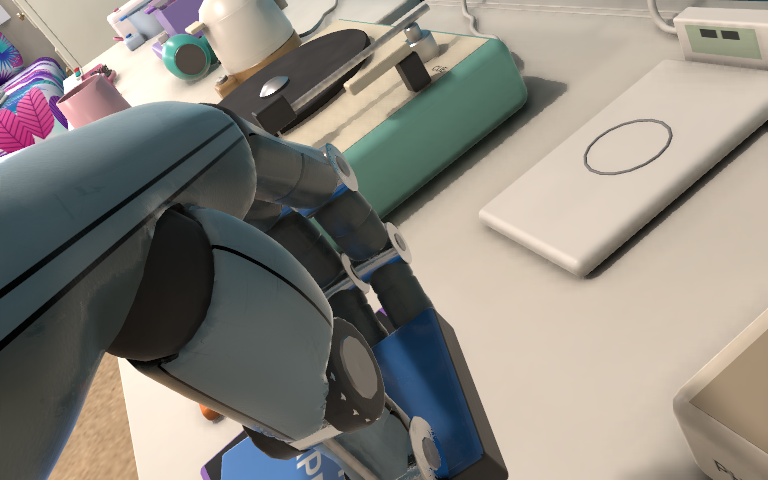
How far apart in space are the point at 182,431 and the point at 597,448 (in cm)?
26.9

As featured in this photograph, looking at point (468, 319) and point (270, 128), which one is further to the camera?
point (270, 128)

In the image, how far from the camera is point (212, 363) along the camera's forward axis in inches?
4.33

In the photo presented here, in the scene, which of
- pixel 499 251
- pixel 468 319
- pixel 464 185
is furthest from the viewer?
pixel 464 185

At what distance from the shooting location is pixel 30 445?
68mm

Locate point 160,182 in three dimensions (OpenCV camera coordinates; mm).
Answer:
(-35, -9, 108)

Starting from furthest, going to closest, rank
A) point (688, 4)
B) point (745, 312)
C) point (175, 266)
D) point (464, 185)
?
1. point (688, 4)
2. point (464, 185)
3. point (745, 312)
4. point (175, 266)

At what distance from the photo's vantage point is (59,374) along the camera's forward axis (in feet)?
0.237

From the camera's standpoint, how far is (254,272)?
0.112m

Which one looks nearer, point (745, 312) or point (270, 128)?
point (745, 312)

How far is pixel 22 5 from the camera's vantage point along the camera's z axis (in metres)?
2.542

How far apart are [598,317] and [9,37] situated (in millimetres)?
6247

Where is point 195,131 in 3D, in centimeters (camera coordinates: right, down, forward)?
(-3.5, -2.0, 12.9)

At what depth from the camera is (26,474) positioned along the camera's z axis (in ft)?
0.225

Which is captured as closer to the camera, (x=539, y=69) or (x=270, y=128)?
(x=270, y=128)

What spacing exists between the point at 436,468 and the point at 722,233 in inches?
9.42

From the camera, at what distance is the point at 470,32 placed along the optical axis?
707mm

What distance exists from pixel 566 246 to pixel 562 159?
3.30 inches

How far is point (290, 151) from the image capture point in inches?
6.92

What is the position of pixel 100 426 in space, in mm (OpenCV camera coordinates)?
(-834, 549, 2027)

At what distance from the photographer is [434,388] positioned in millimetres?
192

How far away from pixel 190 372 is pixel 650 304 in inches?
10.43

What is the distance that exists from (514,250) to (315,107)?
0.792ft
